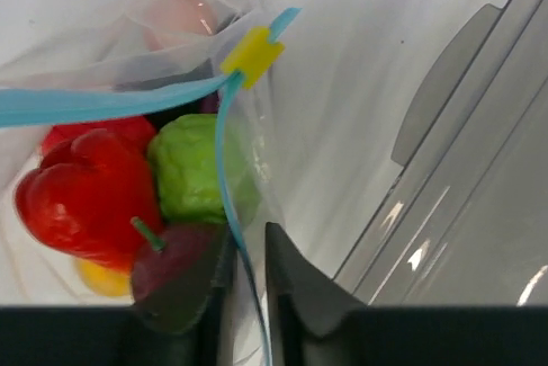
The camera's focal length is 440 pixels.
Pushing the bag at (x=146, y=54) to the pepper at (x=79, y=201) moves it, in depth from the camera, closer
Considering only the image's vertical axis, the way the pepper lies from the bag at (x=146, y=54) is down.
Centring the bag at (x=146, y=54) horizontally in the photo means moving it to the right.
Answer: to be horizontally centred in the photo, the pepper moves right.
